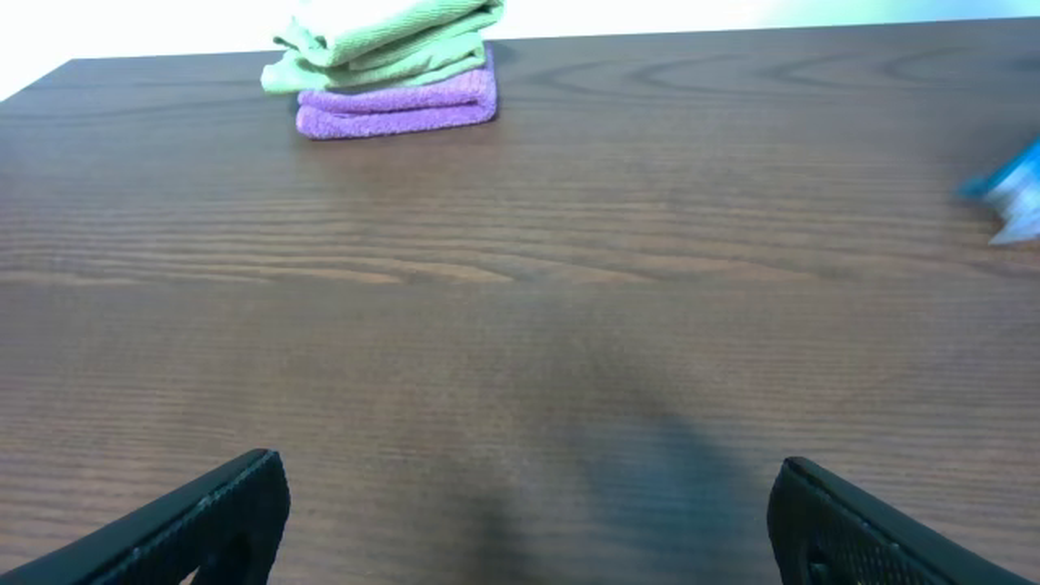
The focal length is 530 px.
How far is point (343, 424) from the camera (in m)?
0.23
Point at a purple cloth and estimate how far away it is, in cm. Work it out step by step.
Position in the image: (457, 103)
Edge pixels: (298, 129), (494, 82)
Span in the image = √((494 − 298)² + (129 − 82)²) = 202 px
Real span ≈ 15.4 cm
Depth = focal length × real span / span in the image = 530 × 15.4 / 202 = 40.4 cm
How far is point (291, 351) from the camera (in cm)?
26.2
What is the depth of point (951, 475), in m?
0.20
